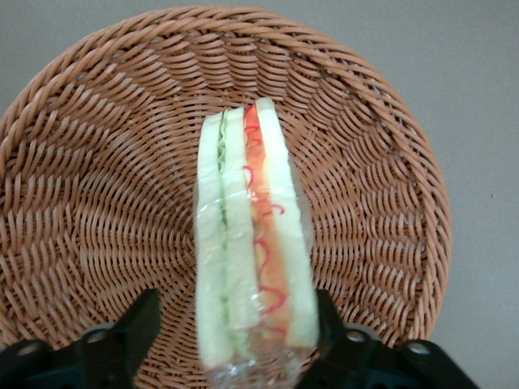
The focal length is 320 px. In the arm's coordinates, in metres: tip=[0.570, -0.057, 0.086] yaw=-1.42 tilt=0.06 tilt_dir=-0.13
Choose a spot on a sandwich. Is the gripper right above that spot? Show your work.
Sandwich: pixel (254, 267)
Where the gripper would land: (238, 299)
Gap right in the picture ≈ 0.009 m
Gap up in the picture ≈ 0.027 m
Picture right, in the arm's axes = (cos(yaw), sin(yaw)) = (cos(-1.42), sin(-1.42)) = (0.150, -0.989)
Picture up, in the arm's axes = (-sin(yaw), cos(yaw)) = (0.989, 0.150)
Move = gap right × picture right + gap up × picture up = 0.009 × (0.150, -0.989) + 0.027 × (0.989, 0.150) = (0.028, -0.005) m
New position = tip + move = (0.570, -0.057) + (0.028, -0.005) = (0.598, -0.062) m
Distance to move = √(0.028² + (-0.005)²) = 0.028 m
Lined up (within 0.02 m)? 0.028 ≥ 0.02, so no
